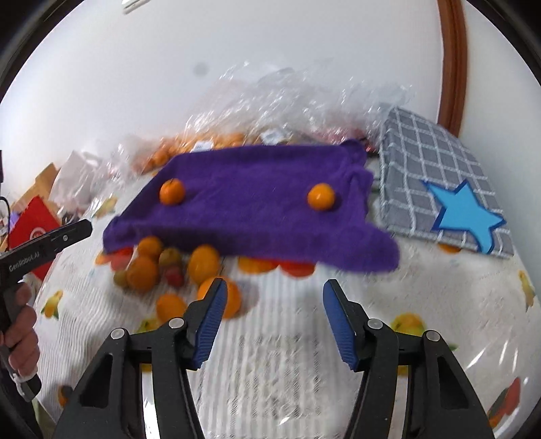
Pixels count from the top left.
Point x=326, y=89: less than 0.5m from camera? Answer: yep
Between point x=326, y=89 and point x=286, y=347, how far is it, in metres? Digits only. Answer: 0.397
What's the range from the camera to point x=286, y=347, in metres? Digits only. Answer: 0.153
